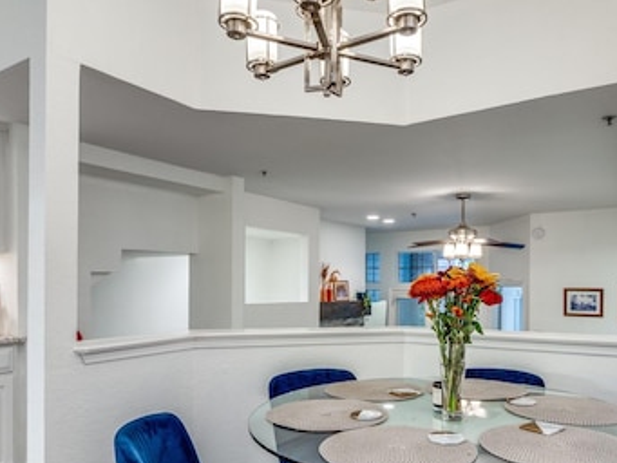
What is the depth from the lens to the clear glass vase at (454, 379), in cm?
186.1
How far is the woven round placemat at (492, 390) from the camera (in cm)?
226.3
